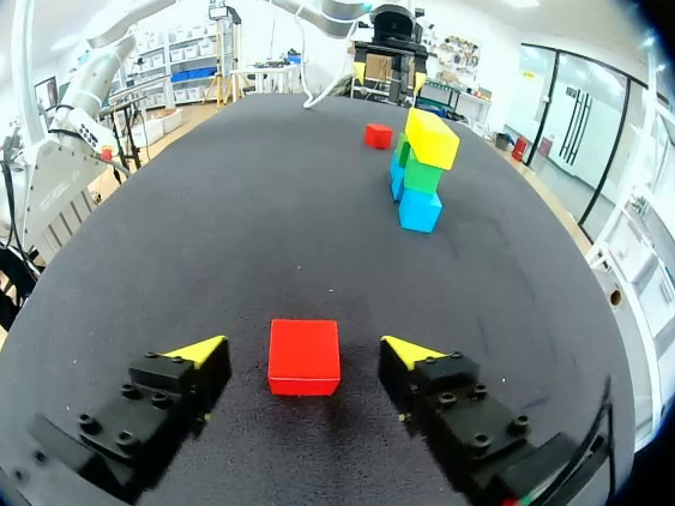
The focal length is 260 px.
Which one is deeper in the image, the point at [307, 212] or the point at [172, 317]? point at [307, 212]
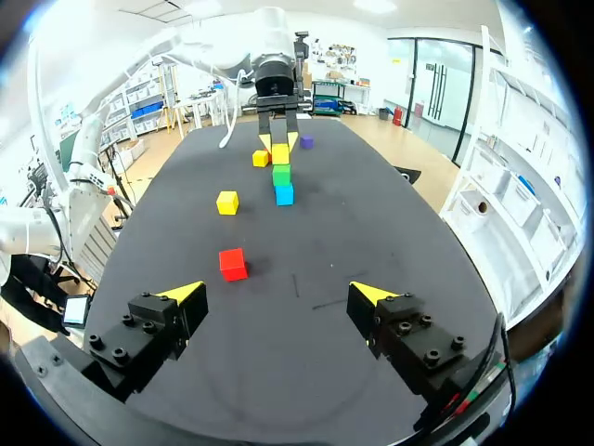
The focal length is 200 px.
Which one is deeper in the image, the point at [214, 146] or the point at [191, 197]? point at [214, 146]
